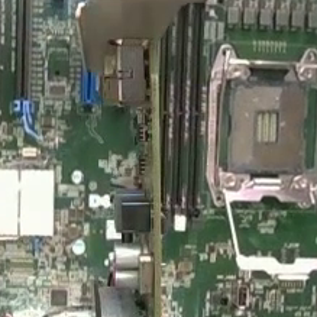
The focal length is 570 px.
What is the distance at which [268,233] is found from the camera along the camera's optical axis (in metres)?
0.381

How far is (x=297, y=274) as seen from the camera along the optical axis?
12.95 inches

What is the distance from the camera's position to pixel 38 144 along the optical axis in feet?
1.173

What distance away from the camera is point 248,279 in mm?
379

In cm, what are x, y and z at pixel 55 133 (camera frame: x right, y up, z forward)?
(-6.5, 1.5, 35.9)

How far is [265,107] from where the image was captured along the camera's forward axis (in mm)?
378

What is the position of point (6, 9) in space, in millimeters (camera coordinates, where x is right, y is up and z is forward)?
(-95, 93, 355)

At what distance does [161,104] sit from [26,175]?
0.095 m

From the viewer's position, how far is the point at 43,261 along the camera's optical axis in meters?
0.358

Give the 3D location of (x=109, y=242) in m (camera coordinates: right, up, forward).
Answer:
(-0.032, -0.054, 0.364)

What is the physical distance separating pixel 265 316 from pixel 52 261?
146 mm

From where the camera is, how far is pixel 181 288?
37.2 centimetres

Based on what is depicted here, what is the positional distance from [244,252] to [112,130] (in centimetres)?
11.7

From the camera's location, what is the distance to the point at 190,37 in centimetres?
37.1

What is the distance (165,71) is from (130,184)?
7.5cm

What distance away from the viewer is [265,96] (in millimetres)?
378

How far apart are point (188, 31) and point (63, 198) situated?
0.437 feet
